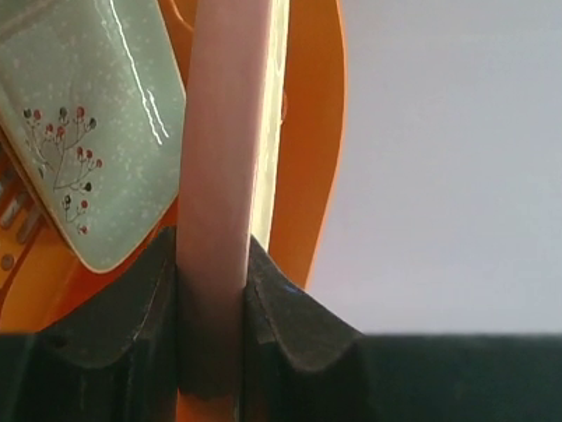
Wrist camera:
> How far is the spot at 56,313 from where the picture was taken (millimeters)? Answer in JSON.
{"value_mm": 329}
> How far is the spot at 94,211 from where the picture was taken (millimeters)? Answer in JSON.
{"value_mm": 310}
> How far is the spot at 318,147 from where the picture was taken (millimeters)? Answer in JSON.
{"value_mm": 370}
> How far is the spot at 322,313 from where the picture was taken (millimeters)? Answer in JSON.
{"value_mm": 91}
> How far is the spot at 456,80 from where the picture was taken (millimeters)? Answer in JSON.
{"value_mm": 436}
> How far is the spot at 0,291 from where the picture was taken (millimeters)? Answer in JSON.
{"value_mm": 288}
